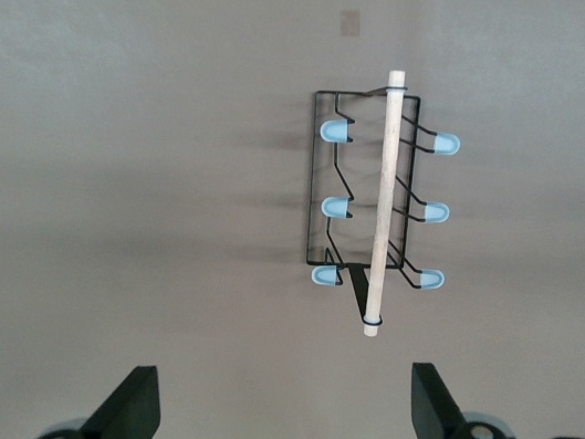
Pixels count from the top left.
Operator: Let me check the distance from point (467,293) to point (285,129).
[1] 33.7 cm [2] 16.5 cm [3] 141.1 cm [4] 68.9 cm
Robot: [1] 33.7 cm
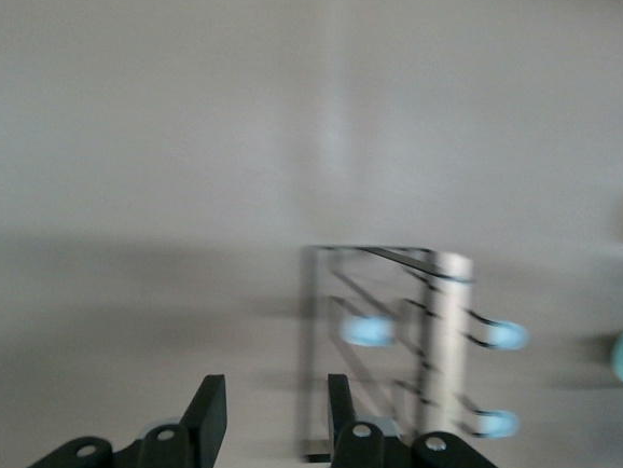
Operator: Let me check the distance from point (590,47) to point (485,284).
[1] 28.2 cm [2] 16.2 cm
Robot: [1] 28.2 cm
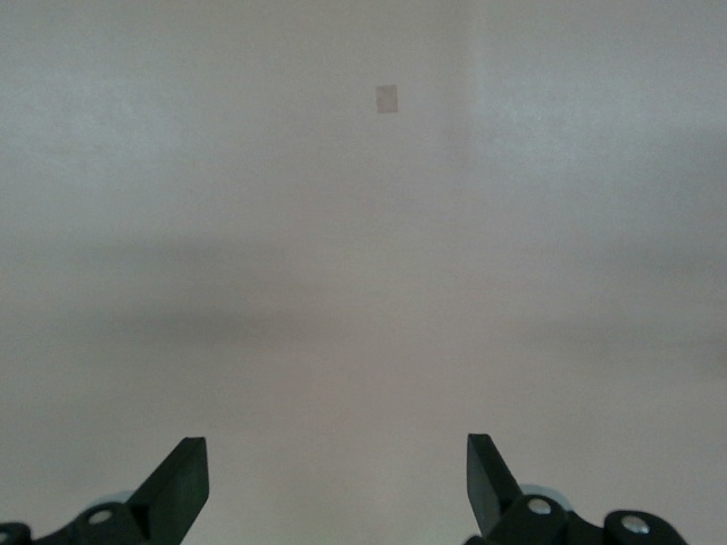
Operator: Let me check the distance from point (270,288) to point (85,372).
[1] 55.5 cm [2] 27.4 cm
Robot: [2] 27.4 cm
